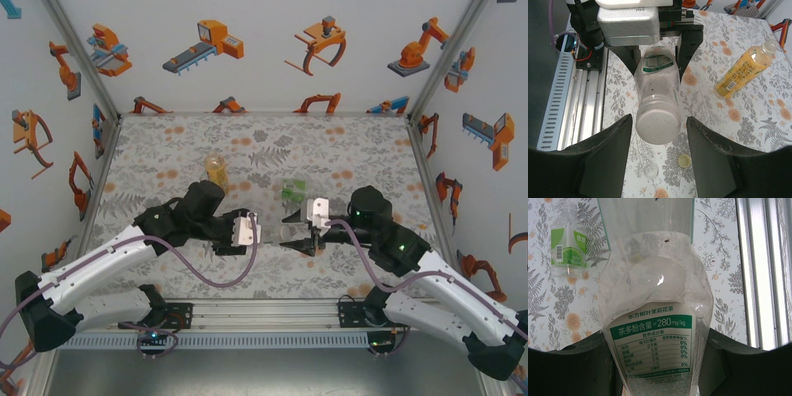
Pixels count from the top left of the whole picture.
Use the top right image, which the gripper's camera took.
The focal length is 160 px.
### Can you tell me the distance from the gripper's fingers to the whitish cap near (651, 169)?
From the fingertips, the distance to the whitish cap near (651, 169) comes to 0.271 meters.

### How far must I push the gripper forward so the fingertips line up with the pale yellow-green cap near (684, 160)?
The forward offset of the pale yellow-green cap near (684, 160) from the gripper's fingertips along the approach axis is 0.059 meters.

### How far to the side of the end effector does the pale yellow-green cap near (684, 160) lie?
The arm's lateral step to align the jaws with the pale yellow-green cap near (684, 160) is 0.059 meters to the right.

